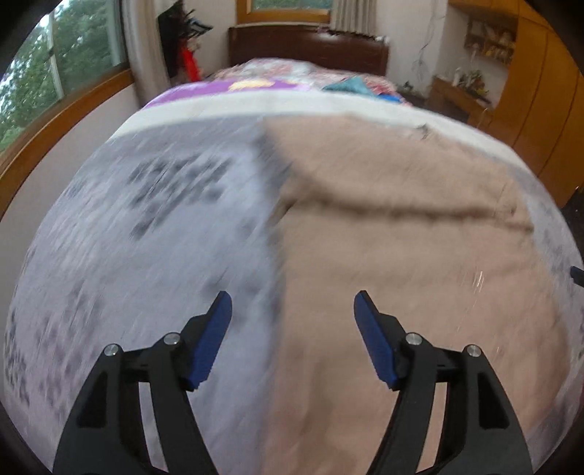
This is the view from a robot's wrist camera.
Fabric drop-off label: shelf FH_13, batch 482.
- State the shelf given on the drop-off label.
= The shelf on the label is FH_13.
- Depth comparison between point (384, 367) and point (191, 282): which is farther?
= point (191, 282)
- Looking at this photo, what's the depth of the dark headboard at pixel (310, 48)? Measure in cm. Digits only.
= 180.5
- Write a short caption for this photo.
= A black gripper hovers over beige fabric laid out on a patterned bed.
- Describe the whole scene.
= A large beige piece of fabric lies spread over a bed with a grey patterned cover, and its upper part is folded over. Two black gripper fingers reach in from the bottom of the view. Behind the bed's dark headboard and to the left are windows, and there is wooden furniture on the right.
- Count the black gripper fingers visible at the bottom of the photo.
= There are two black gripper fingers.
